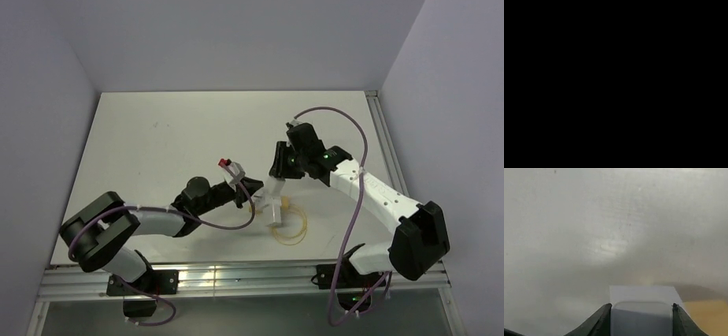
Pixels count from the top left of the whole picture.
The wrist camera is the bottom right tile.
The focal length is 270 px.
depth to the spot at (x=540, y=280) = 37.4cm.
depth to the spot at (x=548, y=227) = 34.9cm.
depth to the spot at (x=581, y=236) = 32.6cm.
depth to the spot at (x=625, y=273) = 30.6cm.
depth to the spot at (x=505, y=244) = 39.3cm.
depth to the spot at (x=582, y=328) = 10.8cm.
